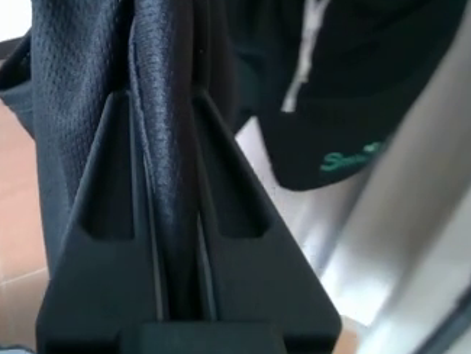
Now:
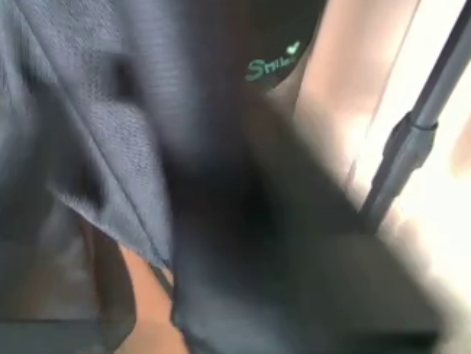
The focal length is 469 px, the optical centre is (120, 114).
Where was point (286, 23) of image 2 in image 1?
[367, 124]
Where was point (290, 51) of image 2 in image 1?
[367, 149]
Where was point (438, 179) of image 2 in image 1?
out of view
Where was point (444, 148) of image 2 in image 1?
out of view
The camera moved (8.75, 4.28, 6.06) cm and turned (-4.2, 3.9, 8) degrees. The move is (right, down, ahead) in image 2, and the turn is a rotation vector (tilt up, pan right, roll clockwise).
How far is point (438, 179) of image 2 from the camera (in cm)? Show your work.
Same point in image 1: out of view, so can't triangulate
Depth ≈ 76.2 cm
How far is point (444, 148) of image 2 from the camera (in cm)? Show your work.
Same point in image 1: out of view, so can't triangulate
Depth ≈ 70.4 cm
